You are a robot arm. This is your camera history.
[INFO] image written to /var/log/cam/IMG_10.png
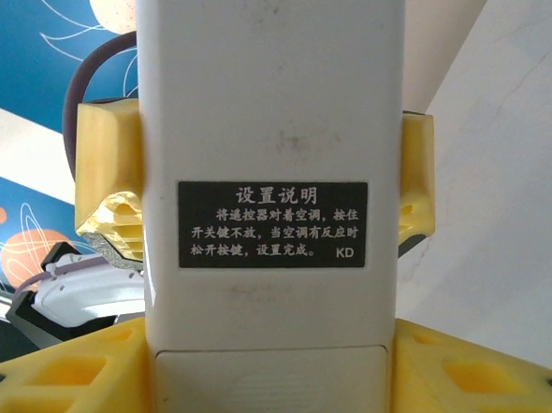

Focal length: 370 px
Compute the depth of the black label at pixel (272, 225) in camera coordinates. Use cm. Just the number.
7.3
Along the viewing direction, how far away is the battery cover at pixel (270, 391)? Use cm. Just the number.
7.8
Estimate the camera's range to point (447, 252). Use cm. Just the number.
46.8
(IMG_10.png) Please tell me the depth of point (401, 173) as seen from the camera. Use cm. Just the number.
8.0
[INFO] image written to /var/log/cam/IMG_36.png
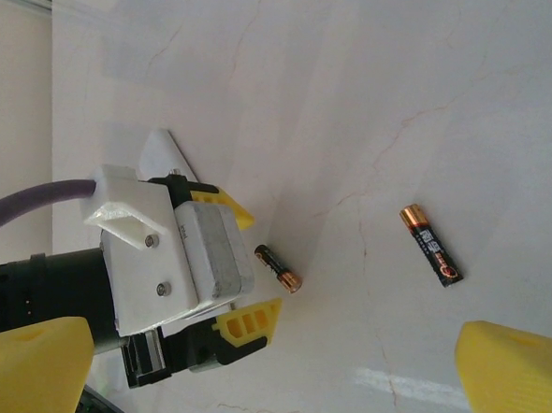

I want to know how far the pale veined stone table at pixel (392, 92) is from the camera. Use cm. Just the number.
20.4
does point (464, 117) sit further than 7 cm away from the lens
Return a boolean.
True
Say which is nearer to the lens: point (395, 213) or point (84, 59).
point (395, 213)
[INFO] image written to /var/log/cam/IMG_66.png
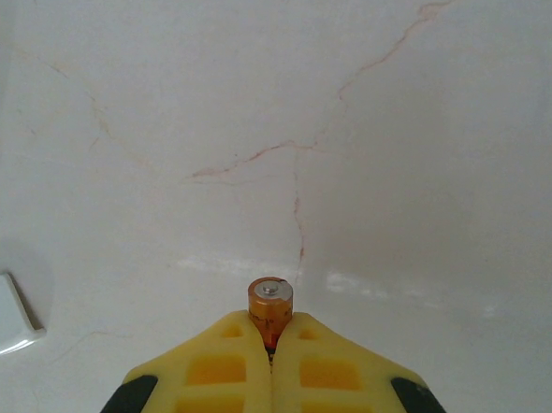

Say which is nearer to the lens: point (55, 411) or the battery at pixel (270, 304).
battery at pixel (270, 304)
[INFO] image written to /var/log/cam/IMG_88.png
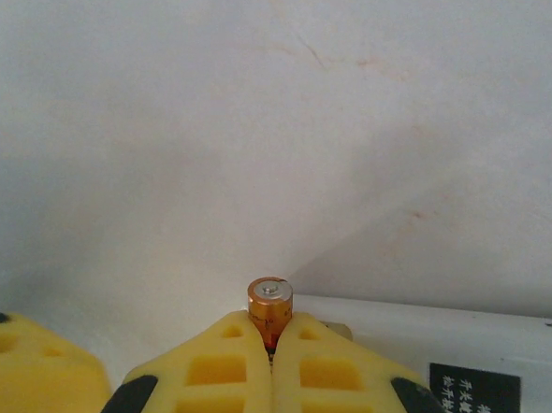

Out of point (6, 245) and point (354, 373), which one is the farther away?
point (6, 245)
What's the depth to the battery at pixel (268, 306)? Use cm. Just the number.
8.2
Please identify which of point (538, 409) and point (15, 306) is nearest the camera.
point (538, 409)
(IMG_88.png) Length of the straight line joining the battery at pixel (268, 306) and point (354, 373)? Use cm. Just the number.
2.3
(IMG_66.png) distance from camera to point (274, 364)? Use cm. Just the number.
6.7
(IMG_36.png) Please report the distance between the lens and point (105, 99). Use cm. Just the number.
50.6
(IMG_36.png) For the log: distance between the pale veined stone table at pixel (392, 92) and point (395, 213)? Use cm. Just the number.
6.7
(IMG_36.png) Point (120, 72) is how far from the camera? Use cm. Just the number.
47.0
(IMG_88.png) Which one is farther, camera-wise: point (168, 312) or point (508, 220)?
point (168, 312)
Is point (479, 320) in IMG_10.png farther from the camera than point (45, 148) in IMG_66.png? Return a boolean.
True
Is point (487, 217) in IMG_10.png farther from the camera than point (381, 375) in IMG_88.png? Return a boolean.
True
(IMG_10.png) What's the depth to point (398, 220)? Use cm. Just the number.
7.9
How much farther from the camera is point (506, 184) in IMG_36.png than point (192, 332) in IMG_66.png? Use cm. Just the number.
2.3
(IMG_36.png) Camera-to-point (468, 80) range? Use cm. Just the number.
17.6
